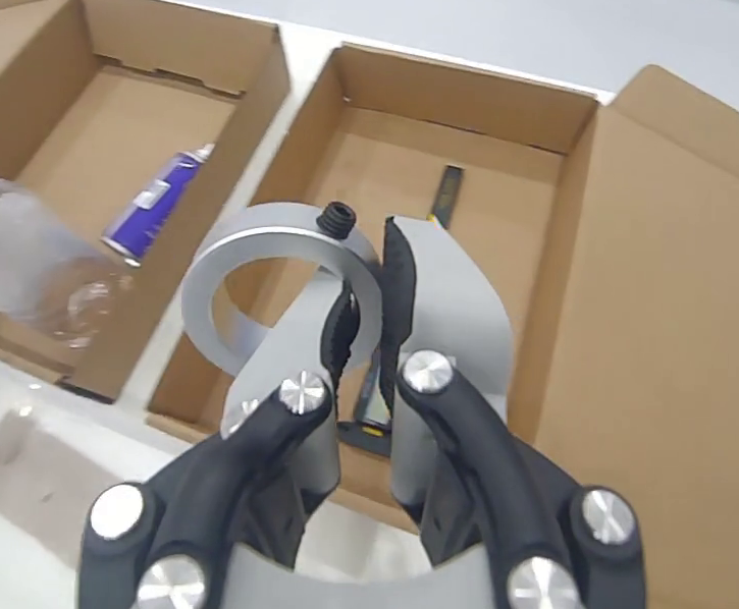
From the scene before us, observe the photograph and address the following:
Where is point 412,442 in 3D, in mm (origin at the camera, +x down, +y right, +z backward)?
(25, 8, -91)

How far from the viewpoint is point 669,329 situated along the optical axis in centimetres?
30.3

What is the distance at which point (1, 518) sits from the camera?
323mm

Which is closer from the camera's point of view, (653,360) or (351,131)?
(653,360)

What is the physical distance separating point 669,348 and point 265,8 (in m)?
1.890

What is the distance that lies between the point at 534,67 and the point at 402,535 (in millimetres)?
1614

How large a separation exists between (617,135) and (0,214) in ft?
1.271

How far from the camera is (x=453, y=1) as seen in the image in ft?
5.476

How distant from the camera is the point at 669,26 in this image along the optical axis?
1569 millimetres

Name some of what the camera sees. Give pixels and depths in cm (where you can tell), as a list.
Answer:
- silver metal ring [274,279]
- purple spray can [161,204]: 35.7 cm

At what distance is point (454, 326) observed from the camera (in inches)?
3.83

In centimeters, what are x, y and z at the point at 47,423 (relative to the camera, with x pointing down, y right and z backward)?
(8.5, -22.9, -34.4)

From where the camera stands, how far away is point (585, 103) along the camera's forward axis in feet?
1.158

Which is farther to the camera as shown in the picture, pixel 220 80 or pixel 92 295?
pixel 220 80

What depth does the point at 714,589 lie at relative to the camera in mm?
265

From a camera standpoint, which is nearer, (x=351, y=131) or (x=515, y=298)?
(x=515, y=298)

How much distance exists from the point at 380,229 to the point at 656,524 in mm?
261

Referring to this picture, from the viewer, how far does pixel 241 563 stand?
0.212 ft
